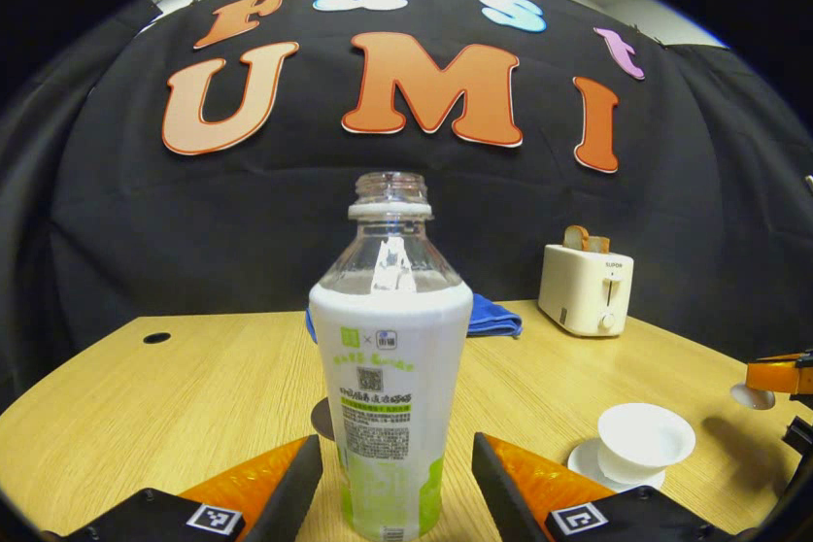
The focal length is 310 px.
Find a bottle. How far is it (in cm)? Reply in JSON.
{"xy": [389, 298], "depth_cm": 9.4}
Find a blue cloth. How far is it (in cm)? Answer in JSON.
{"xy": [492, 322], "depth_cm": 52.4}
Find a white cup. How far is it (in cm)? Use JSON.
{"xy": [630, 460], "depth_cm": 13.3}
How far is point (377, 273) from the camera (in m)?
0.100
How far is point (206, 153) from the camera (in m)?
0.487
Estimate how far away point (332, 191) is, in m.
0.570
